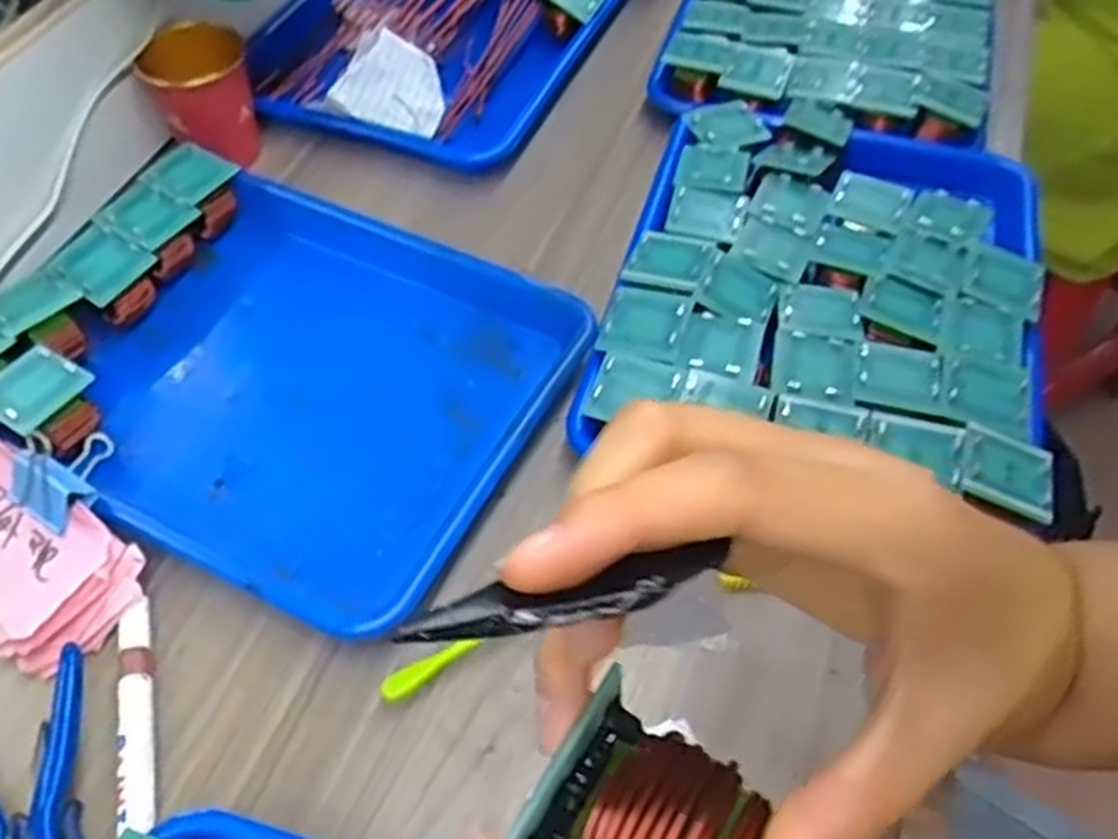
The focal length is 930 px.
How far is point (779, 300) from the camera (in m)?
0.54
